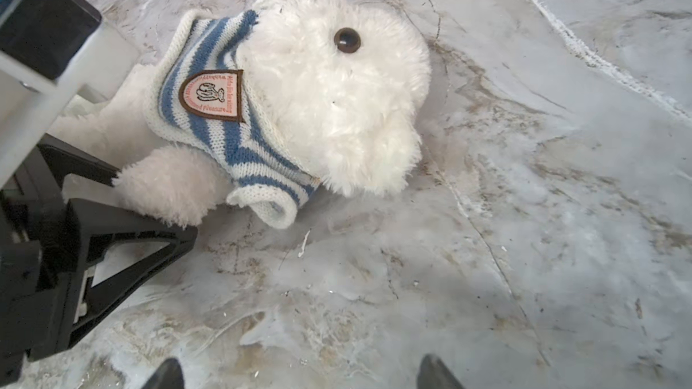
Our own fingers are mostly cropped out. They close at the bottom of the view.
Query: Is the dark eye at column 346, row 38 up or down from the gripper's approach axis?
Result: up
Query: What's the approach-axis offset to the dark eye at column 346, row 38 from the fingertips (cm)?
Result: 17.3cm
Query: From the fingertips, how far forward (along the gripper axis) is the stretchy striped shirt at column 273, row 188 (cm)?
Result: 12.6cm
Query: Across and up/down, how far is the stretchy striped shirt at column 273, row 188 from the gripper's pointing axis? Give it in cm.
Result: 1.3cm to the left / 2.6cm down
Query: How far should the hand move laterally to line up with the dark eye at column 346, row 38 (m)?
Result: 0.029m to the right
